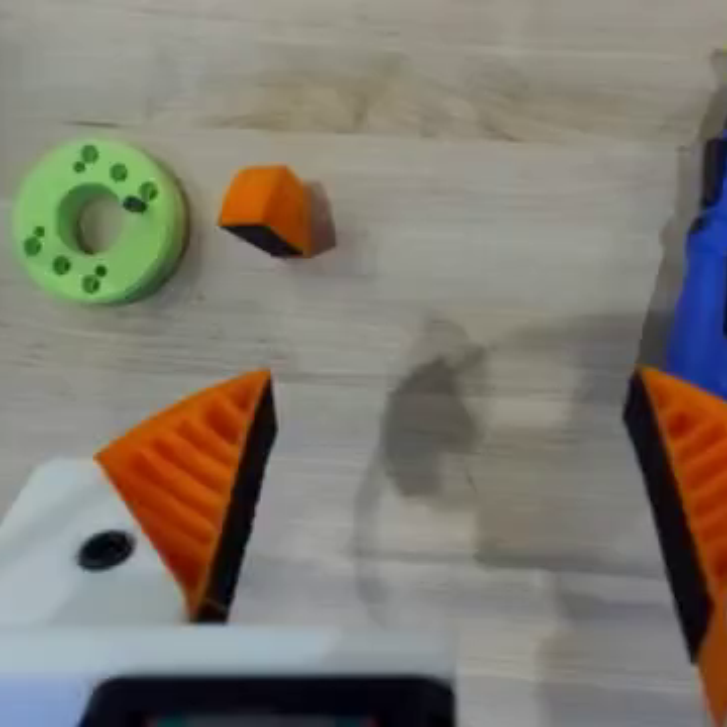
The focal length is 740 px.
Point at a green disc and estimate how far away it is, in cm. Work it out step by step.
Pixel: (97, 168)
Edges: (13, 222), (184, 222)
Span in the image = 184 − 13 = 171 px
Physical span ≈ 9.0 cm
Depth = focal length × physical span ÷ span in the image = 740 × 9.0 ÷ 171 = 38.9 cm
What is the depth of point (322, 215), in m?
0.402
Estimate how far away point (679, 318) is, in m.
0.361
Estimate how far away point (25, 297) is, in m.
0.412
